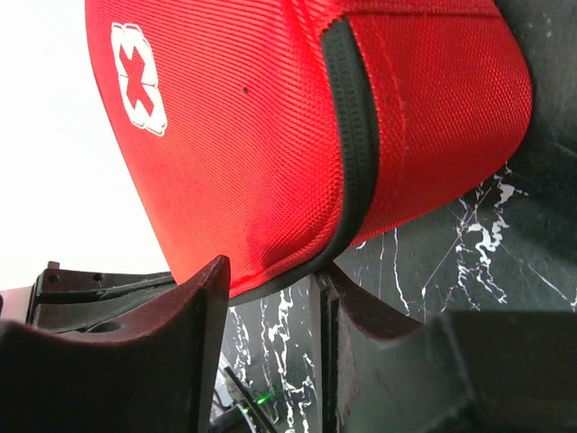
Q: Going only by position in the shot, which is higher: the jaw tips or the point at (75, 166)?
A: the point at (75, 166)
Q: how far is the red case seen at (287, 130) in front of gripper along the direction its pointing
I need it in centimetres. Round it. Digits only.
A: 1
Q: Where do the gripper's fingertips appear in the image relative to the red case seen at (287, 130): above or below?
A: below
